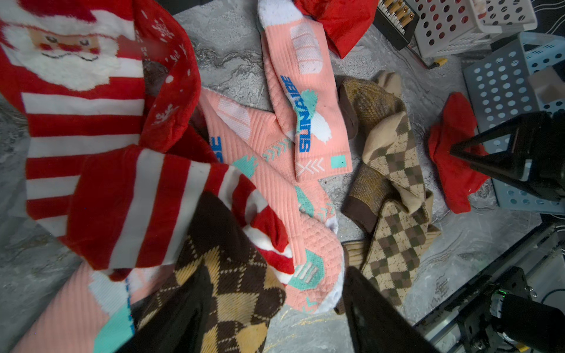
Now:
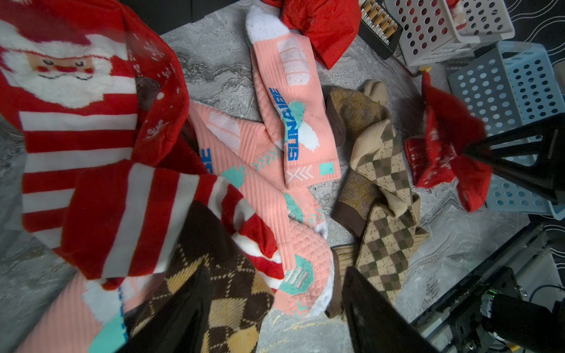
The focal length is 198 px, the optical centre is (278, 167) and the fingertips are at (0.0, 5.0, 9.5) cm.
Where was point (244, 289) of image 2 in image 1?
[256, 284]
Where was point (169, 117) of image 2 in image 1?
[179, 101]
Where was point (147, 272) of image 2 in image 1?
[155, 263]
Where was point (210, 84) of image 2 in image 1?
[219, 70]
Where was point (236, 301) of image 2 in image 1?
[248, 296]
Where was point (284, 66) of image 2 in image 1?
[296, 53]
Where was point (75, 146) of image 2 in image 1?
[80, 131]
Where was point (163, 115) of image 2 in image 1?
[173, 99]
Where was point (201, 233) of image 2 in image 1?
[211, 224]
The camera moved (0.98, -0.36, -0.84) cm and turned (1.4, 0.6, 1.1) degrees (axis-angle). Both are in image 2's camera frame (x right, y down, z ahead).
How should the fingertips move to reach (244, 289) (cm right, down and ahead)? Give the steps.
Same point in image 1: (256, 284)
Lens distortion: small
With the camera's turn undone = (256, 284) rotated by (-1.4, -0.6, -1.1) degrees = (256, 291)
Parallax in x = 256 - 244 = 12 px
Pixels from centre = 256 - 278 = -22 px
Depth = (focal length * move right - pixels from centre * move ahead) / parallax = (198 * 0.98 - (-22) * (-0.84)) / 12 = (194.04 - 18.48) / 12 = 175.56 / 12 = 14.6 cm
Right of the camera ~ -2.6 cm
Down from the camera ~ 8.4 cm
Offset = (right, down, depth) - fingertips = (-2.6, 8.4, 14.6) - (0.0, 5.0, 9.5) = (-2.6, 3.4, 5.1) cm
Between the fingers? no
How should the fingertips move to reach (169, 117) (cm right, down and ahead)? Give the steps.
Same point in image 1: (179, 101)
Lens distortion: small
With the camera's turn undone = (179, 101) rotated by (-1.4, -0.6, -1.1) degrees = (176, 108)
Parallax in y = 108 - 117 = -9 px, too small to triangulate
Depth by eye ~ 14.5 cm
Right of the camera ~ -8.0 cm
Down from the camera ~ -3.4 cm
Offset = (right, down, depth) - fingertips = (-8.0, -3.4, 14.5) - (0.0, 5.0, 9.5) = (-8.0, -8.4, 5.0) cm
Between the fingers? no
